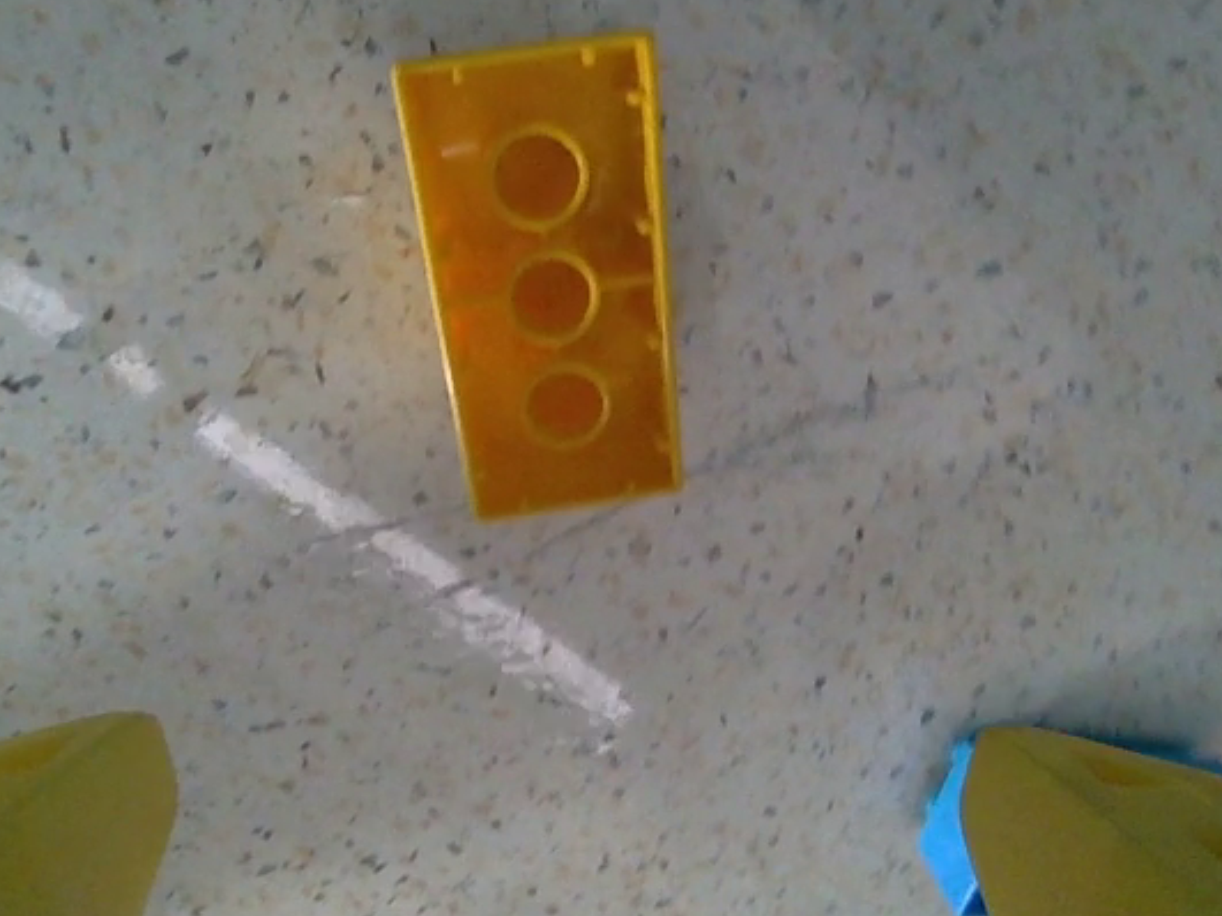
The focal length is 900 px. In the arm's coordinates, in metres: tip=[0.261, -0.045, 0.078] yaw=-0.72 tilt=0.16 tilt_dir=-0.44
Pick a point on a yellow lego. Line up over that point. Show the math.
Yellow lego: at (530, 141)
Where the gripper would land: (520, 542)
Gap right in the picture ≈ 0.003 m
Gap up in the picture ≈ 0.057 m
Picture right, in the arm's axes = (cos(yaw), sin(yaw)) = (cos(-0.72), sin(-0.72)) = (0.752, -0.659)
Picture up, in the arm's axes = (-sin(yaw), cos(yaw)) = (0.659, 0.752)
Move = gap right · picture right + gap up · picture up = 0.003 · (0.752, -0.659) + 0.057 · (0.659, 0.752) = (0.040, 0.041) m
Target = tip + move = (0.261, -0.045) + (0.040, 0.041) = (0.301, -0.004) m
Length of the move = √(0.040² + 0.041²) = 0.057 m
Lined up before moving (within 0.02 m)? 0.057 ≥ 0.02, so no
